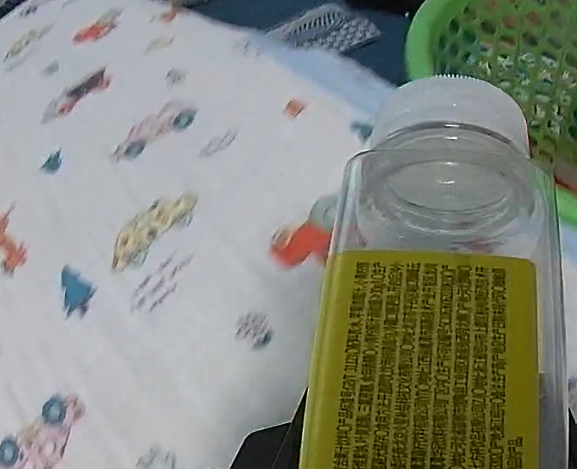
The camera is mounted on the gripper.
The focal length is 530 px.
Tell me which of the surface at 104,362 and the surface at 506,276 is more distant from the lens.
the surface at 104,362
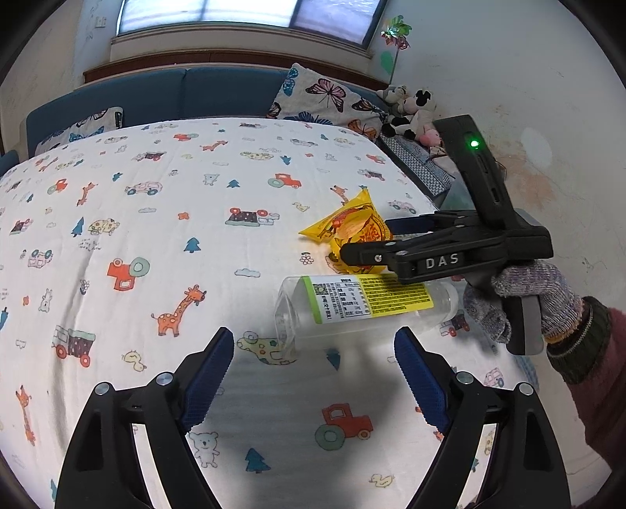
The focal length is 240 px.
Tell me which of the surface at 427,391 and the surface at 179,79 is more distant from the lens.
the surface at 179,79
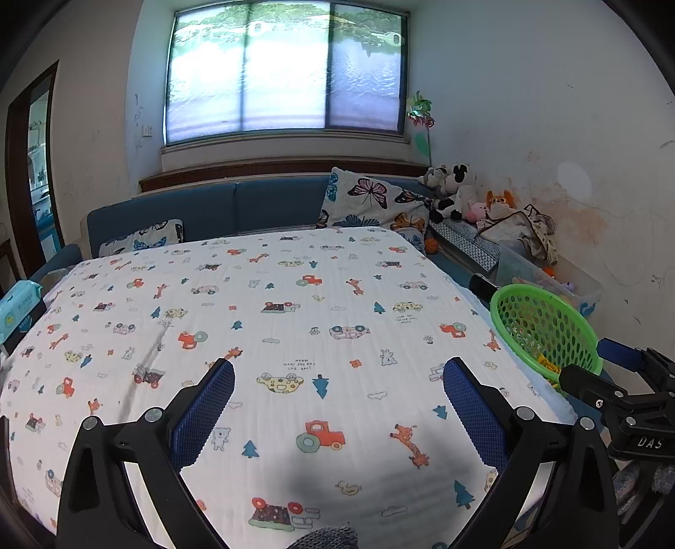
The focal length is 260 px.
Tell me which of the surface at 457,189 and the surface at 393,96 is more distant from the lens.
the surface at 393,96
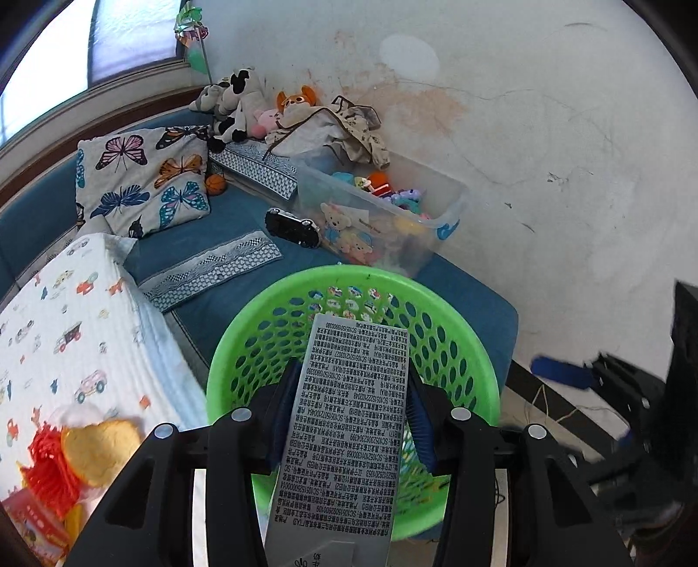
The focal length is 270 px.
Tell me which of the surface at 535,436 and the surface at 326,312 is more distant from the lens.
the surface at 326,312
